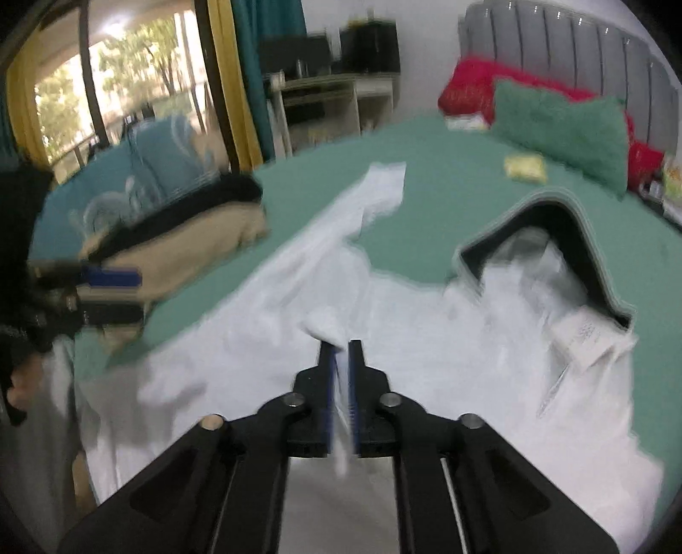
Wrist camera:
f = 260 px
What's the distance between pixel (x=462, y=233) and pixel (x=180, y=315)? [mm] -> 411mm
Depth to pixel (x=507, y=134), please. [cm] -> 75.4cm
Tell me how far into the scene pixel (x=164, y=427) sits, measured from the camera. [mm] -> 171mm
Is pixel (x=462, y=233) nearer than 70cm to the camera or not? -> Yes
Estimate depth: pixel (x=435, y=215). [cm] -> 40.6cm
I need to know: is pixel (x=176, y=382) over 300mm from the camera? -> No
